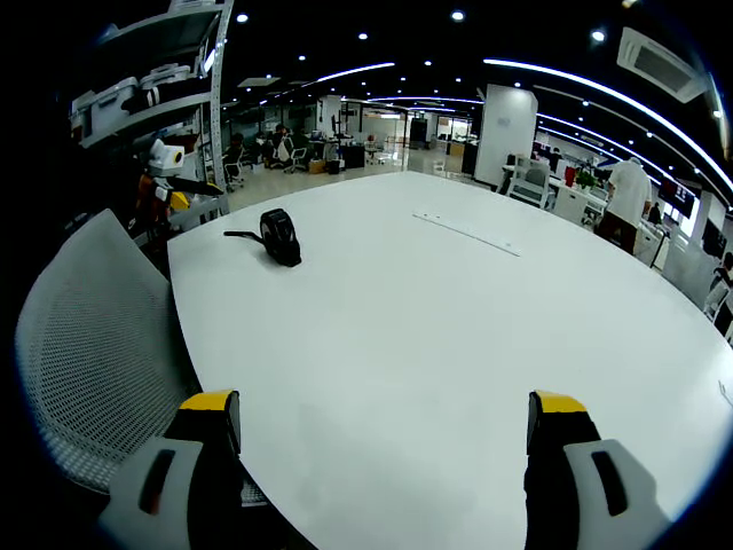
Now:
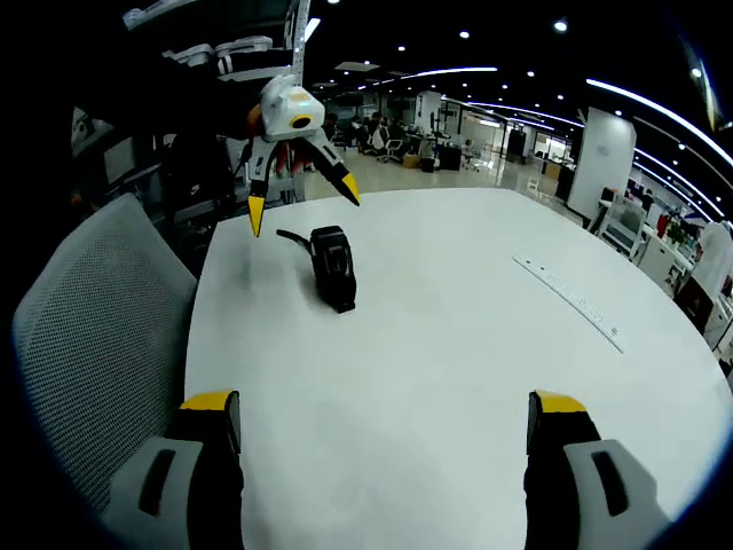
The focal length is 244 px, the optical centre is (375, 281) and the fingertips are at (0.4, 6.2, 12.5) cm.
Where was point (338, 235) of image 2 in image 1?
[282, 212]
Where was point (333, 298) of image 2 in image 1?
[285, 258]
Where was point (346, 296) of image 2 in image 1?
[294, 255]
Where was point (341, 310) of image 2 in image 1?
[291, 265]
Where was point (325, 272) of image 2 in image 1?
[277, 239]
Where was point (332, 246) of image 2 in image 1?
[280, 219]
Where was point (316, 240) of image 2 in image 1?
[267, 218]
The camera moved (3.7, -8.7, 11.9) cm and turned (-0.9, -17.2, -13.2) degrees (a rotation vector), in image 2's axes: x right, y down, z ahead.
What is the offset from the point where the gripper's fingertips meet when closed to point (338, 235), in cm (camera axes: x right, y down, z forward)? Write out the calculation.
Same point in image 1: (282, 212)
Lens distortion: too large to triangulate
Depth ≈ 29.8 cm
Right of the camera ≈ -4.7 cm
Down from the camera ≈ -5.8 cm
From the fingertips = (right, down, depth) - fingertips = (-4.7, -5.8, 29.8) - (0.4, 6.2, 12.5) = (-5.1, -12.0, 17.3) cm
If I closed now, would that point be between the fingertips? no
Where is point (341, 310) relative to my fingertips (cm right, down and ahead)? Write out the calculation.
Same point in image 1: (291, 265)
Lens distortion: small
With the camera's turn undone = (291, 265) rotated by (0.9, 17.2, 13.2) degrees = (373, 252)
Disparity in y = 252 - 310 = -58 px
Pixels from centre = 252 - 281 = -29 px
Depth = (focal length * move down - pixels from centre * move ahead) / disparity = (244 * (-8.7) - (-29) * 11.9) / (-58) = (-2122.8 - (-345.1)) / (-58) = -1777.7 / (-58) = 30.7 cm
Right of the camera = (x - centre x) * depth / focal length = (341 - 375) * 30.7 / 244 = -4.3 cm
Down from the camera = (y - centre y) * depth / focal length = (310 - 281) * 30.7 / 244 = 3.6 cm
From the fingertips = (right, down, depth) - fingertips = (-4.3, 3.6, 30.7) - (0.4, 6.2, 12.5) = (-4.7, -2.6, 18.2) cm
If I closed now, would that point be between the fingertips? no
